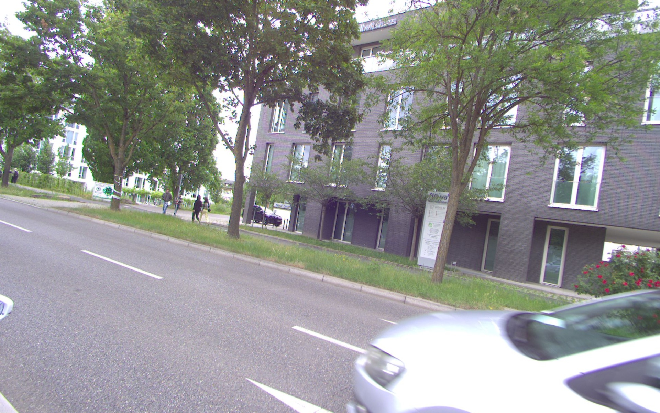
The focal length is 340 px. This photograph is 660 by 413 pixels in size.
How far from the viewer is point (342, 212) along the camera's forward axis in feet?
79.4

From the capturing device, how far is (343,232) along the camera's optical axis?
22.9 m

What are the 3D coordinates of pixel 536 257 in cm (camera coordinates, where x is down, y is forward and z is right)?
(190, 1615, 976)

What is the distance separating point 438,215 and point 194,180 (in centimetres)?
2873

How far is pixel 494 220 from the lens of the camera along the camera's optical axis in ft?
57.9

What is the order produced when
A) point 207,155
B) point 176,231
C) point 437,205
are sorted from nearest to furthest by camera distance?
point 176,231 → point 437,205 → point 207,155

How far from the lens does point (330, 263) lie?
30.6 feet

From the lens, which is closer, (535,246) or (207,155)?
(535,246)

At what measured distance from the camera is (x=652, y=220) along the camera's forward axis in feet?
42.3

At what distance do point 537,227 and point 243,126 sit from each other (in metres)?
14.1

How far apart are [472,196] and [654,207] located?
22.1 feet

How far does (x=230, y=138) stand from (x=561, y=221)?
573 inches

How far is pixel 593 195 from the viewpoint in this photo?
14.2 metres

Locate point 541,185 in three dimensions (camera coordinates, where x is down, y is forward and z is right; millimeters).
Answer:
(-1284, 15095, 9369)

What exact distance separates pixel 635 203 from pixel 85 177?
96194mm

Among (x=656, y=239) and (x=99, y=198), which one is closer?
(x=656, y=239)

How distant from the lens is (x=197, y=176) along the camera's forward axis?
35.2 meters

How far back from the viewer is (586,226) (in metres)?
15.1

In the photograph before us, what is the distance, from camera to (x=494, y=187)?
47.6 ft

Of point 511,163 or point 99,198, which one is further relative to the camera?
point 99,198

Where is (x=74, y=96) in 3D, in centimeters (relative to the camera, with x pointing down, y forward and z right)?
(-604, 1787, -1356)

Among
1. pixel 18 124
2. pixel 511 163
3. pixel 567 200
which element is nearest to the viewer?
pixel 567 200

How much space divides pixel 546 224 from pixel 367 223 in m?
9.62
